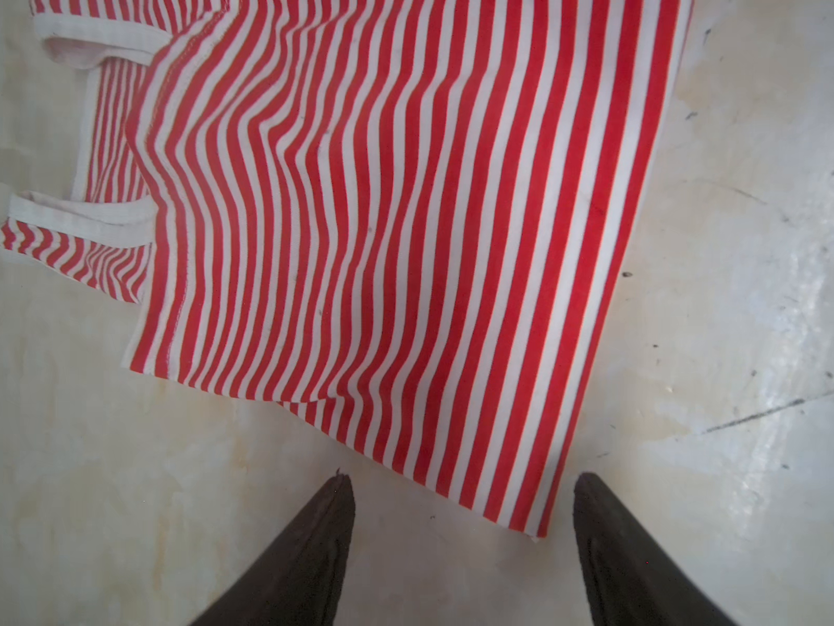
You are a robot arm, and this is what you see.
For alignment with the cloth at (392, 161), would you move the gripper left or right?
left
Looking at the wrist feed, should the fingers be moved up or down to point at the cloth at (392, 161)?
up
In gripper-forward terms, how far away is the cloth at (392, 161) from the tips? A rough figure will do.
0.08m
